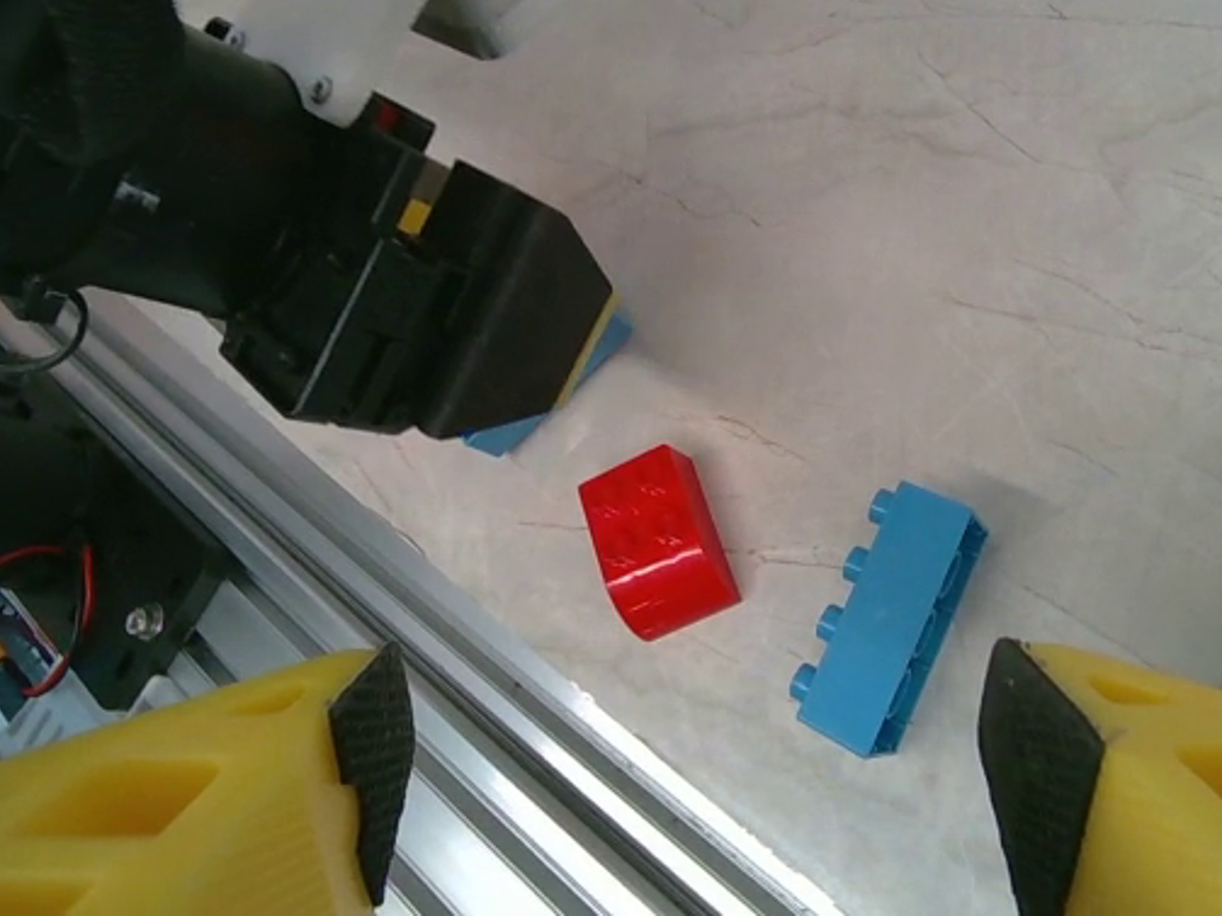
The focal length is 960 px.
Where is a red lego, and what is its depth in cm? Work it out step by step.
Position in the image: (662, 540)
Endpoints: (626, 460), (686, 624)
Span in the image = √((686 − 626)² + (624 − 460)²) = 175 px
Physical span ≈ 5.0 cm
Depth = focal length × physical span / span in the image = 960 × 5.0 / 175 = 27.4 cm
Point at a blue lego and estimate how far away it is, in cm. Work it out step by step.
Position in the image: (890, 618)
Endpoints: (833, 741), (944, 495)
Span in the image = √((944 − 833)² + (741 − 495)²) = 270 px
Physical span ≈ 6.3 cm
Depth = focal length × physical span / span in the image = 960 × 6.3 / 270 = 22.4 cm
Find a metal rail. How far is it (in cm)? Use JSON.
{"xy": [521, 722], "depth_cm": 29.1}
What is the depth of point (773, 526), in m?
0.278
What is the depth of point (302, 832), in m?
0.070
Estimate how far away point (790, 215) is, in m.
0.312
